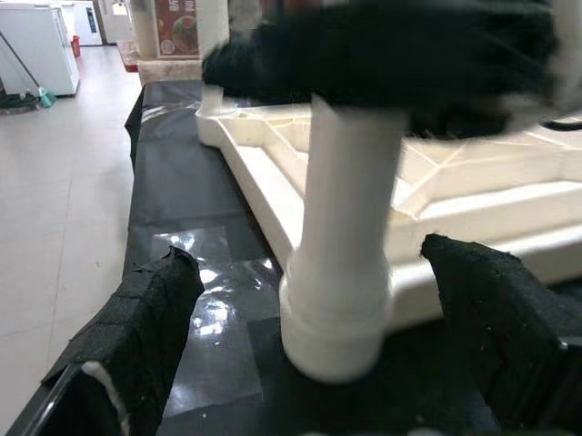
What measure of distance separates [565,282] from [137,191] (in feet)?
1.102

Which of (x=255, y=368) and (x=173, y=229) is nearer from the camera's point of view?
(x=255, y=368)

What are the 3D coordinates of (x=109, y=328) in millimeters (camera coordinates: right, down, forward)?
(-32, 20, 66)

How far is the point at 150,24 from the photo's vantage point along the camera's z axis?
0.916 meters

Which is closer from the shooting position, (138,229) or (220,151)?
(138,229)

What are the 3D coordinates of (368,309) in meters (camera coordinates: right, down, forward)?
(0.034, 0.040, 0.161)

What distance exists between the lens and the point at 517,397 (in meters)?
0.066

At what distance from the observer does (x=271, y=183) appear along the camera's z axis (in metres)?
0.341

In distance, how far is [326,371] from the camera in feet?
0.573

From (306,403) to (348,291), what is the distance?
0.062 m

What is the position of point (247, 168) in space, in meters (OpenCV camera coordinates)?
(-0.035, -0.039, 0.309)

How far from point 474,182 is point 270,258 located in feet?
0.614

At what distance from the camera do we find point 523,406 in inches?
2.57

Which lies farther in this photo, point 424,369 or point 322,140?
point 424,369

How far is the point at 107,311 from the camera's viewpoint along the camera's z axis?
0.071 metres

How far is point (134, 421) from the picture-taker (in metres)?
0.067

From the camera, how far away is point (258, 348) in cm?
19.9

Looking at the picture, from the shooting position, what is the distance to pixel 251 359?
19.3 centimetres

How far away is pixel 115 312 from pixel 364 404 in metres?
0.142

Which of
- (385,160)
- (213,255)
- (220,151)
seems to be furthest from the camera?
(220,151)

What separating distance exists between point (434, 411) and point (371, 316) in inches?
2.20

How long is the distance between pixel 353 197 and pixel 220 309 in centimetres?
12.8

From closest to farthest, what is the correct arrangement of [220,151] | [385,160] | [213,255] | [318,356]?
[385,160]
[318,356]
[213,255]
[220,151]
